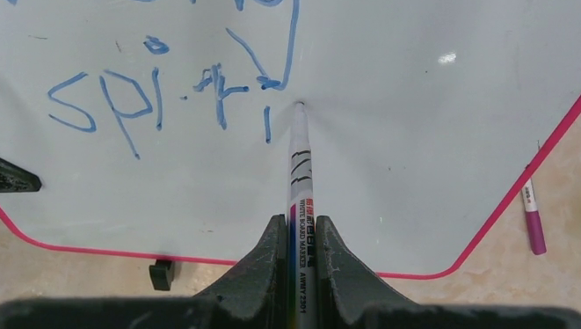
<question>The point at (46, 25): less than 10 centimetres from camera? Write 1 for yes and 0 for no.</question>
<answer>0</answer>
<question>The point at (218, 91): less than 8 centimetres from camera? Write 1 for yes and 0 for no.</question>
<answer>0</answer>
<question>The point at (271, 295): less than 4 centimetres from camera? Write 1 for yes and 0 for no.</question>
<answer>0</answer>
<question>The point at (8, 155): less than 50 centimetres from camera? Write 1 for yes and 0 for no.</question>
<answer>1</answer>
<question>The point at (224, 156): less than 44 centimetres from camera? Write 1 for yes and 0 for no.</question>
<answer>1</answer>
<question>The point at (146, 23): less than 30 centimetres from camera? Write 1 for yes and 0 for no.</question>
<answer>1</answer>
